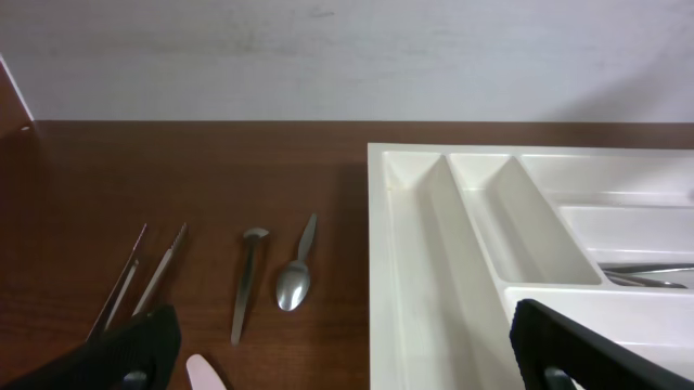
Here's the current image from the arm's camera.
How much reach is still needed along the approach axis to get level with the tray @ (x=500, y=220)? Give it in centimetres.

27.3

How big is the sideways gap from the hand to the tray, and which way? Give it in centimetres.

17.2 to the right

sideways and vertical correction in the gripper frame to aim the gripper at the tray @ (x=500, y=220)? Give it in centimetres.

17.2 to the right / 12.7 down

